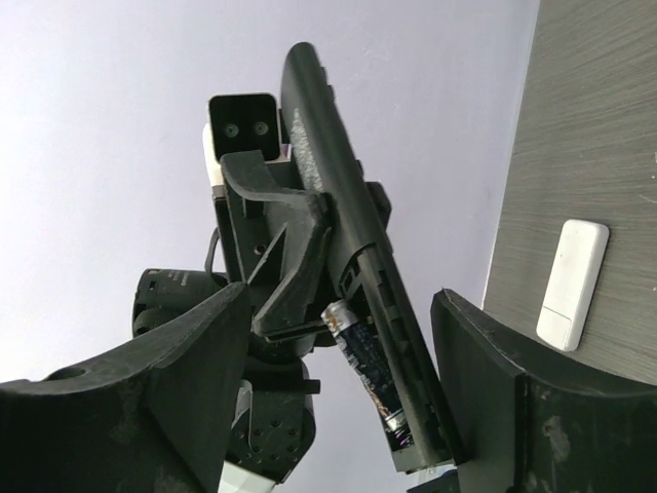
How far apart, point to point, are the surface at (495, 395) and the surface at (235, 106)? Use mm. Around 236 mm.
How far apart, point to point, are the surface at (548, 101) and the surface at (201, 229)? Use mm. Around 504 mm.
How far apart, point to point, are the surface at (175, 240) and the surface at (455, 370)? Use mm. Around 592 mm.
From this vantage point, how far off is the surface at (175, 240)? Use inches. Estimated at 26 in.
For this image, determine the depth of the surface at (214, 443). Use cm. It's roughly 11 cm from the lens.
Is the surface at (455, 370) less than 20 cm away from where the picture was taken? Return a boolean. true
